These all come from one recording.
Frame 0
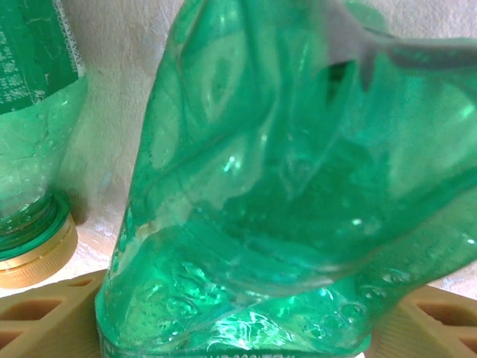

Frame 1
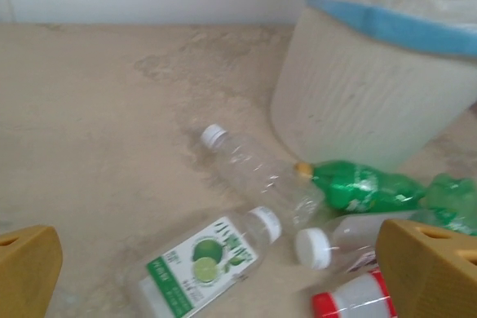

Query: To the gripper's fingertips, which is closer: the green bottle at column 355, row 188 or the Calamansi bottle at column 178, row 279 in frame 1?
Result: the Calamansi bottle
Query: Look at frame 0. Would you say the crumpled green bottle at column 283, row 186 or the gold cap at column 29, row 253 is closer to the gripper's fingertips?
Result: the crumpled green bottle
